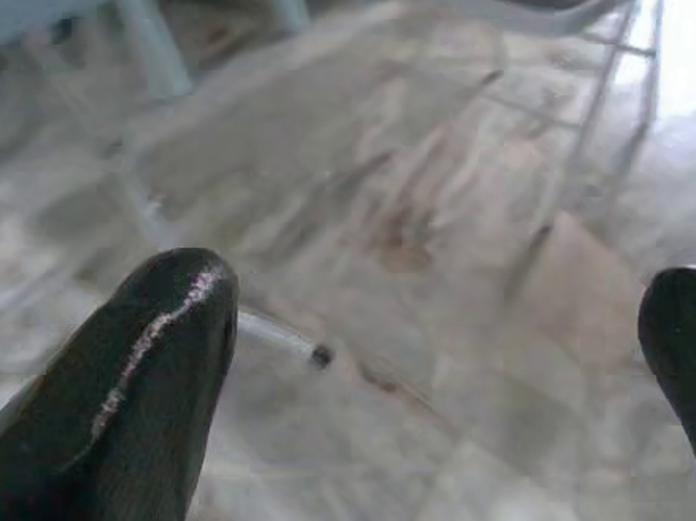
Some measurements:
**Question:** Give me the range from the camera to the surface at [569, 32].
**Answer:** About 969 mm.

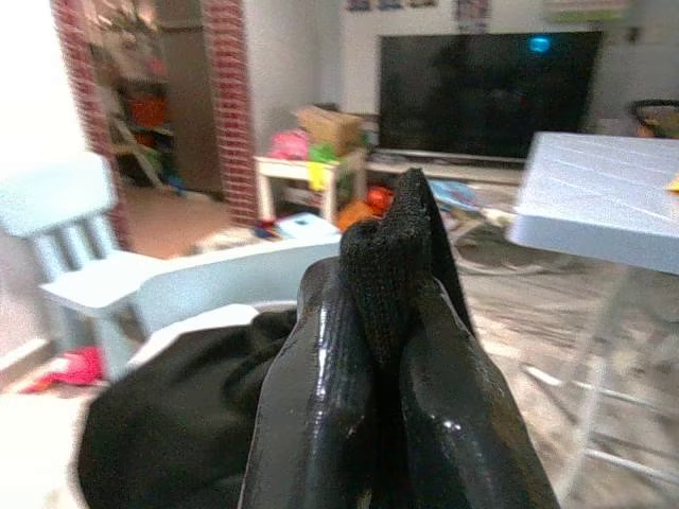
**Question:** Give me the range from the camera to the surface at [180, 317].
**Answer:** About 666 mm.

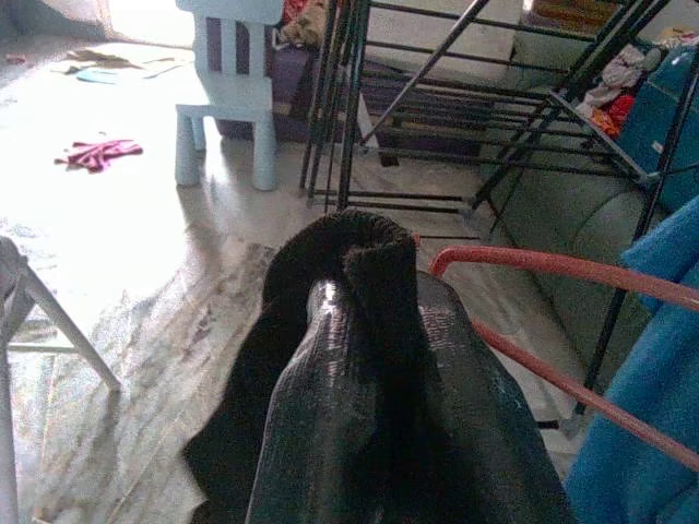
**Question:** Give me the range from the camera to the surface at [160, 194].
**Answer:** About 1383 mm.

